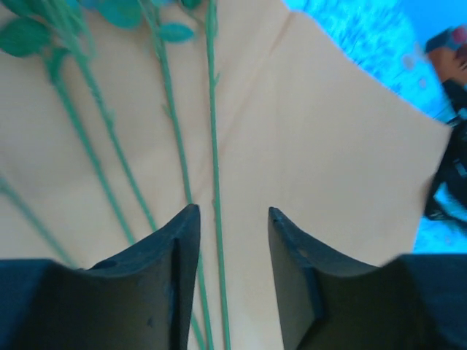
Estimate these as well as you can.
The side of the gripper that the green stem @ (13, 196) is on is the left.
The fingertips would draw even with the green stem @ (13, 196) after a forward move of 47 millimetres.
